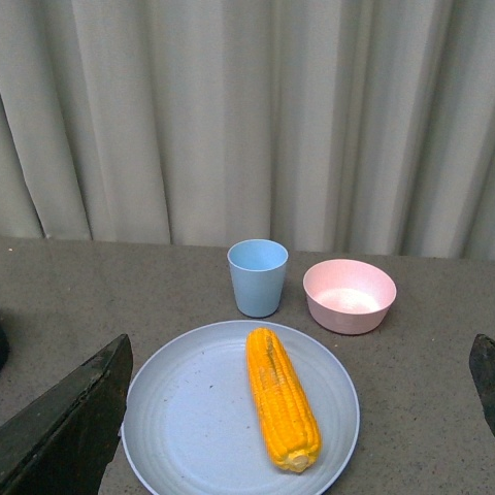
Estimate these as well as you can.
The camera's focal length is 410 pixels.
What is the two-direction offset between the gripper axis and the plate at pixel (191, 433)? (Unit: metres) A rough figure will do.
Left: 0.07 metres, down: 0.28 metres.
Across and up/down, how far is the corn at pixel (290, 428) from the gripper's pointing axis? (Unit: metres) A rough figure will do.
Right: 0.02 metres, down: 0.23 metres.
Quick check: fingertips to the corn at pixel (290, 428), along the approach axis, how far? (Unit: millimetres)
Approx. 150 millimetres.
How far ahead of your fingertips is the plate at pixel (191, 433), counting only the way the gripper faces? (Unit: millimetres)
Approx. 178 millimetres.
